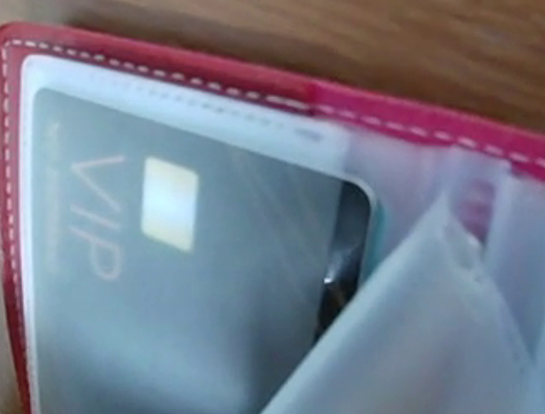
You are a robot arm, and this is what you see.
point (537, 252) depth (from camera): 75mm
point (387, 236) depth (from camera): 83mm
point (71, 229) depth estimate: 107mm
closest to lens, point (535, 406) or point (137, 379): Point (535, 406)
